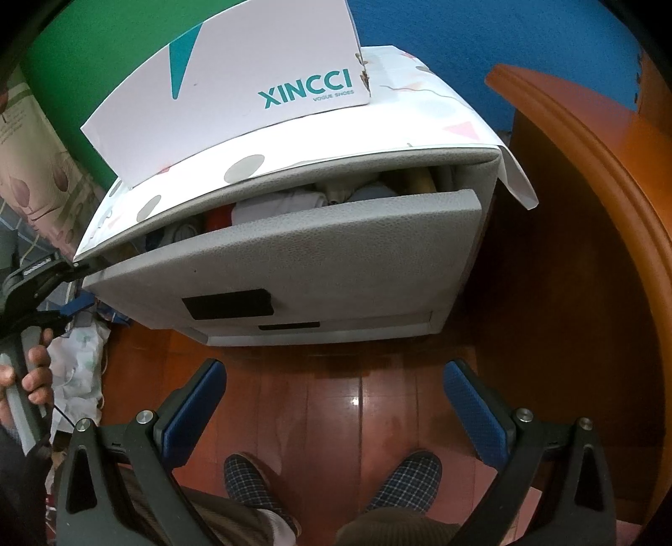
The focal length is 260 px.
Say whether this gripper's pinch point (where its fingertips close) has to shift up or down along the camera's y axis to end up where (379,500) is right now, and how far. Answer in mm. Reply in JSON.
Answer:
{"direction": "down", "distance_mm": 317}

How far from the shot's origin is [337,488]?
0.383 m

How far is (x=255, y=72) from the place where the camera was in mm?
136

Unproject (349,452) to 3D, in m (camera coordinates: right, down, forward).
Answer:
(0.036, 0.323, 0.417)

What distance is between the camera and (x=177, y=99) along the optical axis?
0.142m

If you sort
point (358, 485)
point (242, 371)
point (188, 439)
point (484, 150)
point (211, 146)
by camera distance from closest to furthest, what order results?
point (188, 439) < point (484, 150) < point (211, 146) < point (358, 485) < point (242, 371)

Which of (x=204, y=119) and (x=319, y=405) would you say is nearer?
(x=204, y=119)

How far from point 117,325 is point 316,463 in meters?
0.915

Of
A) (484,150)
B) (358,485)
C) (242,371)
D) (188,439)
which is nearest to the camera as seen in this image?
(188,439)

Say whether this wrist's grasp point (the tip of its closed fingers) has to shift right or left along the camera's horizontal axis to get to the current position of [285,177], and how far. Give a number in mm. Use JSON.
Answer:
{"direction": "left", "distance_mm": 29}

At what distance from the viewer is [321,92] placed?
15.6 cm

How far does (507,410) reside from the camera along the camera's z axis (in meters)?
0.062

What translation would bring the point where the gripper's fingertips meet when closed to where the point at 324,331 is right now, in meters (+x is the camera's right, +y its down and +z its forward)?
(-0.011, 0.041, 0.281)

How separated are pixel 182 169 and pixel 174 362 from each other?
2.048 feet

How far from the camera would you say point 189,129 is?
0.171 meters

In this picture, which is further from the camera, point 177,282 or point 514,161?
point 177,282

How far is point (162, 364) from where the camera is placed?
0.625 metres

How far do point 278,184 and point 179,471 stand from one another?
0.737 m

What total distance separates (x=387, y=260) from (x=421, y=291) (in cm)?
6.4

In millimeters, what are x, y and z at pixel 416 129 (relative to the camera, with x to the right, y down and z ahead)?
(56, -100, 140)

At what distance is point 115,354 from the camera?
2.291ft

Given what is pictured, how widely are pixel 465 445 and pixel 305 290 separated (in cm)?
43.7

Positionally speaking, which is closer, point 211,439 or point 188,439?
point 188,439

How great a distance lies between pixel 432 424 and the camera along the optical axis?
406 millimetres

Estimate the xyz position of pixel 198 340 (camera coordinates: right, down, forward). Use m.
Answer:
(-0.265, 0.114, 0.459)

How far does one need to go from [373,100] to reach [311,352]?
1.567ft

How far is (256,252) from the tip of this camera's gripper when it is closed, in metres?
0.084
